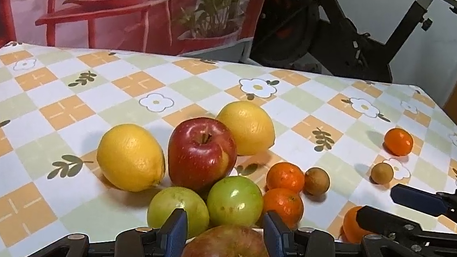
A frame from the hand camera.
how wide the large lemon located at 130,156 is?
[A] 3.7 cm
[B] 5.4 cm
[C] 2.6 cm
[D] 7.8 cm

B

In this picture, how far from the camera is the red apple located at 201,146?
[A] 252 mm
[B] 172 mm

A

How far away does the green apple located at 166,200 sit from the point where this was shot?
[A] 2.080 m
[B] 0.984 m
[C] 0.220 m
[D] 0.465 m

C

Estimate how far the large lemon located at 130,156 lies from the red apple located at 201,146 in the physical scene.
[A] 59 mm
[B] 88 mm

A

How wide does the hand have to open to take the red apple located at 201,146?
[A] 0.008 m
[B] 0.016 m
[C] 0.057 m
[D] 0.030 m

C

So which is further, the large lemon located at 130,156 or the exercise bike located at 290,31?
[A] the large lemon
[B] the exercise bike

B

